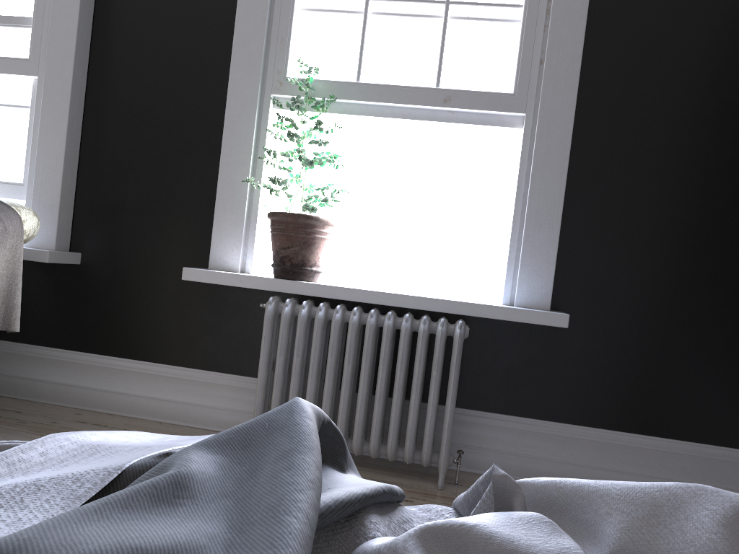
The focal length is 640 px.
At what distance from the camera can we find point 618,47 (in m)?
3.31

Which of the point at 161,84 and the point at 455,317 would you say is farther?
the point at 161,84

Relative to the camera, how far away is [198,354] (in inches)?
145

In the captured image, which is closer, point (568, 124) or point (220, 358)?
point (568, 124)

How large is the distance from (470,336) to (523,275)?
1.45ft

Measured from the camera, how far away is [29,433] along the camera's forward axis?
3.21 meters

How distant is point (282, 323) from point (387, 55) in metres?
1.53

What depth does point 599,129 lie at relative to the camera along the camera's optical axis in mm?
3331

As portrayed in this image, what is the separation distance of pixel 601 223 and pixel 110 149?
2.81 metres

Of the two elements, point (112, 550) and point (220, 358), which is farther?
point (220, 358)

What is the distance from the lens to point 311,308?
3272mm

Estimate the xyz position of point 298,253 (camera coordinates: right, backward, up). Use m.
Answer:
(-0.36, -3.28, 0.19)

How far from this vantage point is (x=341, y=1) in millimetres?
3447

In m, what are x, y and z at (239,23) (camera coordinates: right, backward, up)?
(-0.71, -3.48, 1.45)

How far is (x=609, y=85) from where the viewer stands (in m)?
3.32

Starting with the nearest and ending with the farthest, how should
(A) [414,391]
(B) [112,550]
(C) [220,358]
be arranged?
(B) [112,550], (A) [414,391], (C) [220,358]

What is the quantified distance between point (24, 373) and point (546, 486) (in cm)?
380

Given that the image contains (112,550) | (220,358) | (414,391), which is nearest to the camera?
(112,550)

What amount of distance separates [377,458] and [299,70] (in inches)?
84.8

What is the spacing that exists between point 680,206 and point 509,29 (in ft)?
4.16

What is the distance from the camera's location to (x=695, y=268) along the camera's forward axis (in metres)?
3.27

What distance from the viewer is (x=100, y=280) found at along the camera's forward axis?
3.78 metres

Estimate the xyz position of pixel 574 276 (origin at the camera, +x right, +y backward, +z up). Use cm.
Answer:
(108, -336, 7)
